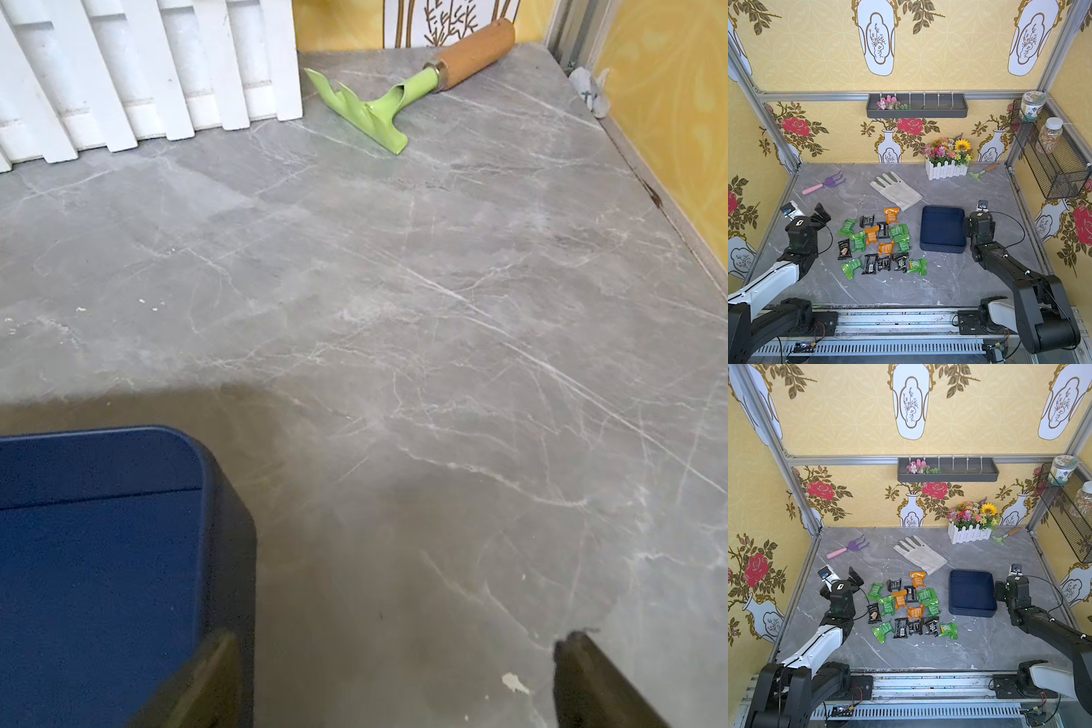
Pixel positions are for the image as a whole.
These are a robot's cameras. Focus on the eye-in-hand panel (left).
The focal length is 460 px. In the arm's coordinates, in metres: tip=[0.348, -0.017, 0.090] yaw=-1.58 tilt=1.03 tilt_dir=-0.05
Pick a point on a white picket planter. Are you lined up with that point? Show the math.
White picket planter: pixel (89, 71)
Where the gripper would land if lowered straight down: (370, 677)
Offset right in the picture ~ -0.170 m
Offset up in the picture ~ 0.274 m
Picture right, in the arm's axes = (cos(yaw), sin(yaw)) = (cos(-1.58), sin(-1.58)) = (-0.009, -1.000)
Picture up, in the arm's axes = (-sin(yaw), cos(yaw)) = (1.000, -0.009)
Move = offset right * picture right + offset up * picture up = -0.170 * (-0.009, -1.000) + 0.274 * (1.000, -0.009) = (0.276, 0.168) m
Target = tip + move = (0.348, -0.017) + (0.276, 0.168) = (0.624, 0.151) m
Distance to move = sqrt(0.276**2 + 0.168**2) = 0.323 m
Lined up (within 0.02 m)? 0.323 >= 0.02, so no
